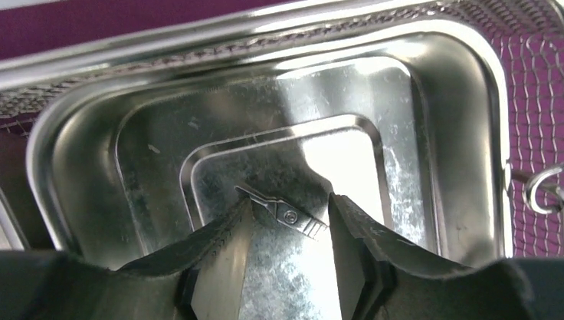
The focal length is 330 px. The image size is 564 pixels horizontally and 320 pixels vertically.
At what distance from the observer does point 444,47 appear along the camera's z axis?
0.115m

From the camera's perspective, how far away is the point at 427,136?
15.9 cm

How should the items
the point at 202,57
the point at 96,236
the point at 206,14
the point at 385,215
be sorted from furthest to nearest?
the point at 385,215 > the point at 206,14 > the point at 96,236 > the point at 202,57

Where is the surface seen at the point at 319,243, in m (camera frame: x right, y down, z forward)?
(0.019, 0.042, 0.163)

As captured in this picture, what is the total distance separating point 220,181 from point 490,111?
0.374 ft

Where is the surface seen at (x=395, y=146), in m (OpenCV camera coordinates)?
(0.056, -0.006, 0.160)

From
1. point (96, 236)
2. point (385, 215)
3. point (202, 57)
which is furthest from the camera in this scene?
point (385, 215)

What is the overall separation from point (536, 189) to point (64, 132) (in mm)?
159

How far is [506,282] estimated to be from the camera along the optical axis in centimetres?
3.1

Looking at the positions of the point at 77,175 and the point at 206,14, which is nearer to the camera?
the point at 77,175

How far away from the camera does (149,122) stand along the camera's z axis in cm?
14.4

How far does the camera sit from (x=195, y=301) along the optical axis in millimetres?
62

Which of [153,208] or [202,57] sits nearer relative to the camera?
[202,57]

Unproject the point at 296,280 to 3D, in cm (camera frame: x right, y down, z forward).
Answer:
(0.8, 6.1, 16.7)

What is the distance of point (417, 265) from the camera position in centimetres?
6.9

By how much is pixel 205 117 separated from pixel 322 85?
54mm

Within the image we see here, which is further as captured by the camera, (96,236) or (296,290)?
(296,290)

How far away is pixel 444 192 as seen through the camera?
0.158 m

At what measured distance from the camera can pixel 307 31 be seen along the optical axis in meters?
0.089

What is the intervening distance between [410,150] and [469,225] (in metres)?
0.044

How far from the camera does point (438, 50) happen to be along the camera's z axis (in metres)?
0.119

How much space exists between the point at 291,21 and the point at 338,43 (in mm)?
29

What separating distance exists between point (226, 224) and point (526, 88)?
11.9 cm
